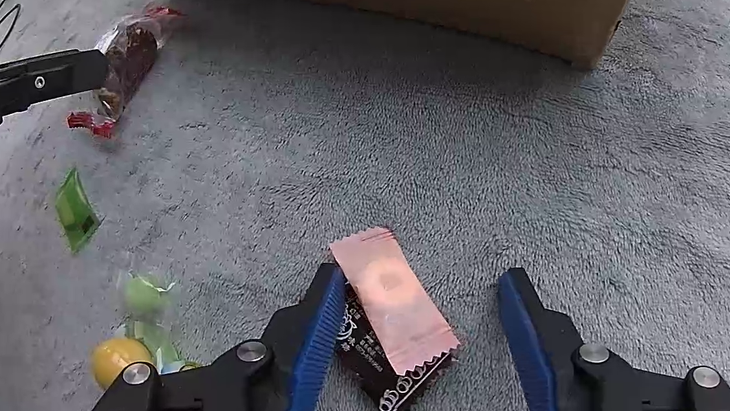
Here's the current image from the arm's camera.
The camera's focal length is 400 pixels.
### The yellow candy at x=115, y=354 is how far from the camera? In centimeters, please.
around 11 centimeters

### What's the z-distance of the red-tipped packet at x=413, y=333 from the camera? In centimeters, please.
around 11 centimeters

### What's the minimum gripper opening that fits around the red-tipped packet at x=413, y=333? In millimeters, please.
around 19 millimeters

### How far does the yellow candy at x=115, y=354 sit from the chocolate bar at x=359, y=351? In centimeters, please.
around 10 centimeters

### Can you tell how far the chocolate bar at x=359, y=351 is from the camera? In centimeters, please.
around 11 centimeters

